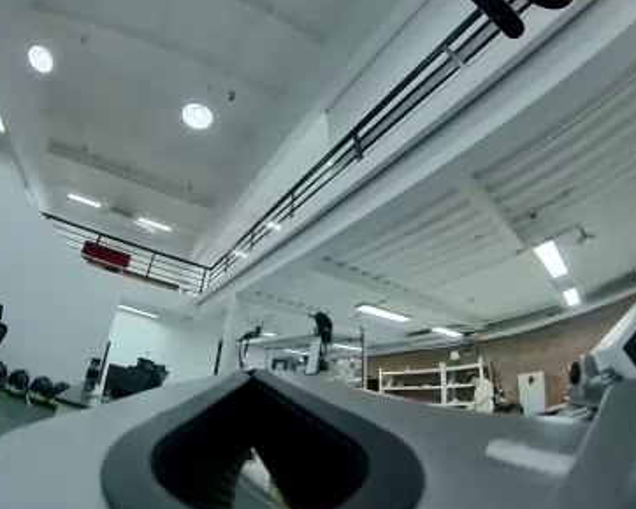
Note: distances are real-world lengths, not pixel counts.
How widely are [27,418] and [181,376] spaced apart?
14.110 feet

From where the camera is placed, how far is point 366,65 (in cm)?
341.2

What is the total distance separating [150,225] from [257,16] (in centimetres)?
736.4

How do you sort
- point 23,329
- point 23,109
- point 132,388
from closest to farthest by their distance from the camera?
point 132,388 → point 23,329 → point 23,109

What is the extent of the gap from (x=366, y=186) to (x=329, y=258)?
1.314 m

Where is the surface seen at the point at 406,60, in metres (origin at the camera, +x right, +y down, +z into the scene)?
(1.180, -2.269, 2.819)

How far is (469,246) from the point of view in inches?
122.90

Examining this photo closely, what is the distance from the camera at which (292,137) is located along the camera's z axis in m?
4.379

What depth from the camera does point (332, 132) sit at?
144.61 inches

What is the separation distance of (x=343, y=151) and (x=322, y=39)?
7.997ft

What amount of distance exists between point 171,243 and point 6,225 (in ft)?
21.859

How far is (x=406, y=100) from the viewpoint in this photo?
98.85 inches

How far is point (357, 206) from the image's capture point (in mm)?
2319

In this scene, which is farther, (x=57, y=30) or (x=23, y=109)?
(x=23, y=109)

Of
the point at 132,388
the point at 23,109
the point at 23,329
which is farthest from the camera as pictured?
the point at 23,109

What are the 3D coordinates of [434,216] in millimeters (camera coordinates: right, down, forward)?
(1156, -360, 2640)

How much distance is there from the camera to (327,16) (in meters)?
3.496

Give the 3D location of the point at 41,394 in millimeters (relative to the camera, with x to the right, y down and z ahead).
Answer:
(-3582, 2036, 2116)

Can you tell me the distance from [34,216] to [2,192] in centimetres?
84.1

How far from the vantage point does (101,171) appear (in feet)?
19.004

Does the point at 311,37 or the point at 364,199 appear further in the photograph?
the point at 311,37

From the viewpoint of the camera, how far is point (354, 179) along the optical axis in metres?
2.305

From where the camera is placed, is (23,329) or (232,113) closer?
(23,329)
